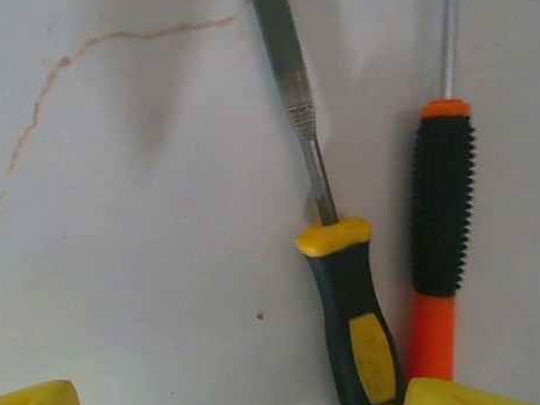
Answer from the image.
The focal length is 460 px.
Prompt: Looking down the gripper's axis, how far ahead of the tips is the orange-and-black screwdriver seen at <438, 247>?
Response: 2.7cm.

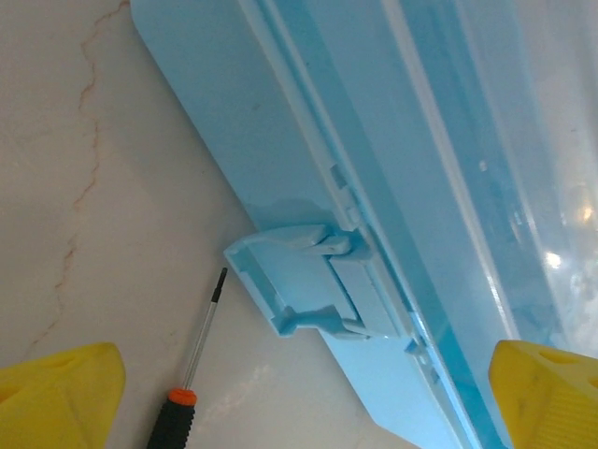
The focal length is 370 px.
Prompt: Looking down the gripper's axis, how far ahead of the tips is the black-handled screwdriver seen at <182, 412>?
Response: 2.4cm.

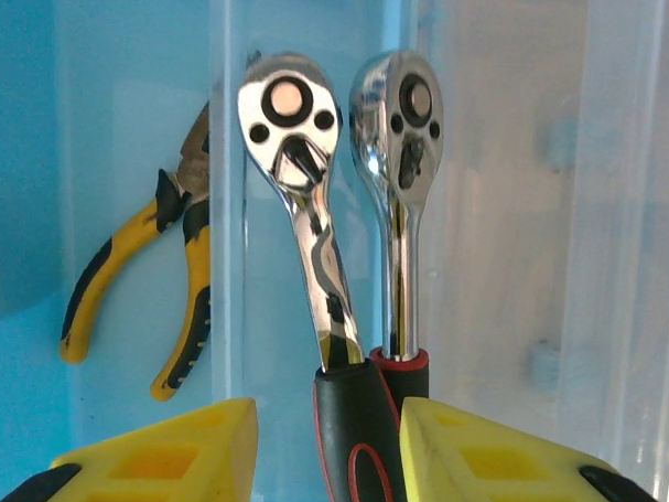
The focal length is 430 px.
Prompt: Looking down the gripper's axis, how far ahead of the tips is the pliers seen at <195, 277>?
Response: 10.1cm.

